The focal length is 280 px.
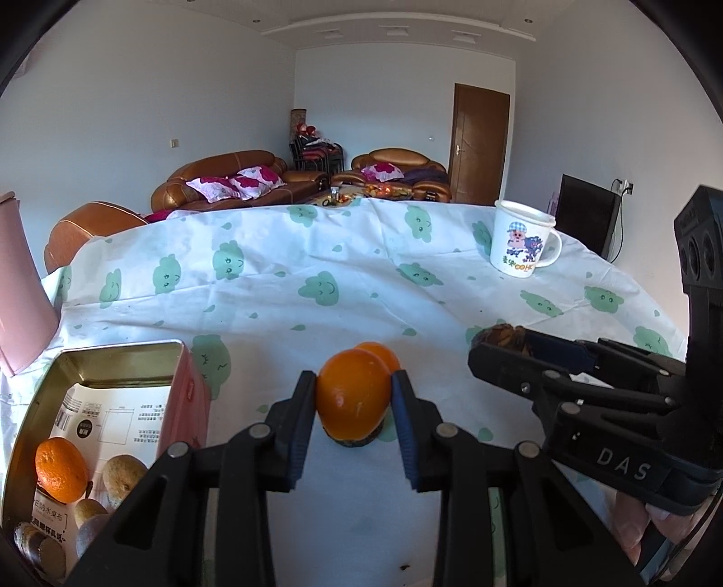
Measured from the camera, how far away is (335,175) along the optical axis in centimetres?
327.9

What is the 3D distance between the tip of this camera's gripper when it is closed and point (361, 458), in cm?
5.7

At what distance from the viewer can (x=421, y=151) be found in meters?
3.630

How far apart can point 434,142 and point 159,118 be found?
3659mm

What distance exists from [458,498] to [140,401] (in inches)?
8.67

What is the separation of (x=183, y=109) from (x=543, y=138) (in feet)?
13.356

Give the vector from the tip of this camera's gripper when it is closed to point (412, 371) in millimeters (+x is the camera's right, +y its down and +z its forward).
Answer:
(45, 14, 76)

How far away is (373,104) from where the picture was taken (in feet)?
11.087

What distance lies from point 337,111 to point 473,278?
14.715 feet

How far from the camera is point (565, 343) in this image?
12.4 cm

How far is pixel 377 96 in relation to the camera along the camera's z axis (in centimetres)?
329.6

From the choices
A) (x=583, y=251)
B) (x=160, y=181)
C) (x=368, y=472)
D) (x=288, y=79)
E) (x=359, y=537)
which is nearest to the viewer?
(x=359, y=537)

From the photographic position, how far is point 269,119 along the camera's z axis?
3.232 meters

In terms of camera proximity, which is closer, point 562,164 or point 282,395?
point 282,395

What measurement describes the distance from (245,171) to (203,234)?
9.202 ft

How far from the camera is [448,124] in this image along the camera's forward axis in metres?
3.301

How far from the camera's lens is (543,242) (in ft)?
1.053

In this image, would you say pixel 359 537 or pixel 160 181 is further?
pixel 160 181

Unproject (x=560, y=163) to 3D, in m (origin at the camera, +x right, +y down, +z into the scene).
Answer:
(2.252, -1.585, 2.061)

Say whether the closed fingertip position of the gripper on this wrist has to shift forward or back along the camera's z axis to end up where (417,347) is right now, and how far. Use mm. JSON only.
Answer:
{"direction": "forward", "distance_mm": 100}

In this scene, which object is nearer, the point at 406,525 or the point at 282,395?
the point at 406,525

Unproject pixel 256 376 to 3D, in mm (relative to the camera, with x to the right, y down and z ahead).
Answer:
(-73, 51, 196)

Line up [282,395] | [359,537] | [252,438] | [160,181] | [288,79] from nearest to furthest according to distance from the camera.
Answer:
[252,438] < [359,537] < [282,395] < [160,181] < [288,79]

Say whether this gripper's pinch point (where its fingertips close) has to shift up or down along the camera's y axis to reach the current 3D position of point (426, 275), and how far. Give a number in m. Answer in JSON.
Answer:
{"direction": "up", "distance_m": 0.077}

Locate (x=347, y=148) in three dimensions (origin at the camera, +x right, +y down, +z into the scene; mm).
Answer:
(-105, -2549, 3869)

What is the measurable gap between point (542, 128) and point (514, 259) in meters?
3.538

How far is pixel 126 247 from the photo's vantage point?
29.5 cm
